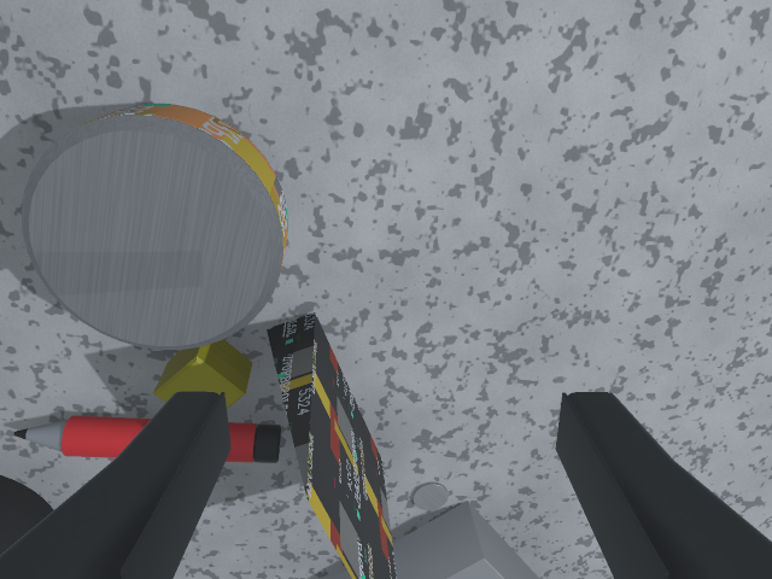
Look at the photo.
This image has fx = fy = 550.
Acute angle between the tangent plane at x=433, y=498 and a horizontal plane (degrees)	0 deg
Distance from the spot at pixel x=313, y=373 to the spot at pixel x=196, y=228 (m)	0.065 m
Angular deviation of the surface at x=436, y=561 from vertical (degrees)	0 deg
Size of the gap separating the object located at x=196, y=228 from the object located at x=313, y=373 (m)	0.018 m
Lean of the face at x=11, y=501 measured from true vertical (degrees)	7 deg
